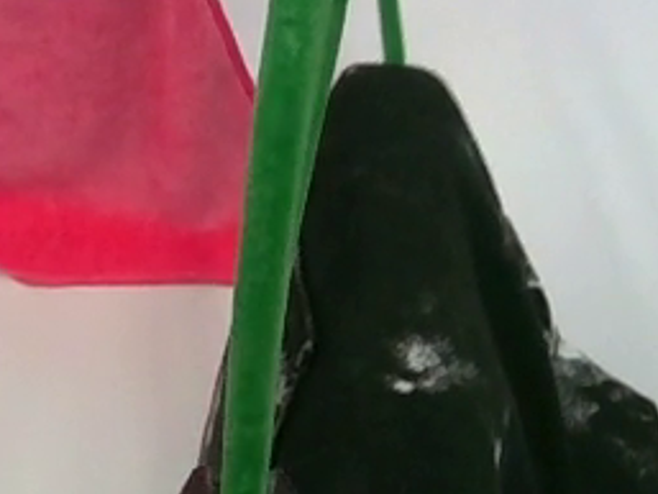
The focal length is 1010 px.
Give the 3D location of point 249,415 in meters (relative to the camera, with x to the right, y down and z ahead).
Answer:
(-0.008, 0.018, 0.106)

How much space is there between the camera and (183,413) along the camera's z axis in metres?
0.518

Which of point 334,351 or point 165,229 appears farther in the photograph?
point 165,229

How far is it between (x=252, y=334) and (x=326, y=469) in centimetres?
10.0

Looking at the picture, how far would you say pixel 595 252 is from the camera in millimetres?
544

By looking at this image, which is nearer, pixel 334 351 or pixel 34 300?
pixel 334 351

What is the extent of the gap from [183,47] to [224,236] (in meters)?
0.139

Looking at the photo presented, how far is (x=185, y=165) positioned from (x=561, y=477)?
0.265 meters

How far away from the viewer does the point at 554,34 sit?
63.2 centimetres

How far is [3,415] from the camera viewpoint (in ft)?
1.733

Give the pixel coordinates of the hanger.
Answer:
(282, 147)

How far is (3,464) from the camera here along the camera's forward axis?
20.17 inches

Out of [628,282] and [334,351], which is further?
[628,282]

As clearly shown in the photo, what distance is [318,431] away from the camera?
201mm

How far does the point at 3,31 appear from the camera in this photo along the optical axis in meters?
0.453

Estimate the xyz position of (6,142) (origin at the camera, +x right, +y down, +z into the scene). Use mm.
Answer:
(-168, -54, 525)

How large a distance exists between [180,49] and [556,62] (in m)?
0.263

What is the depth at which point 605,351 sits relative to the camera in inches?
20.15

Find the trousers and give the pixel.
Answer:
(421, 354)
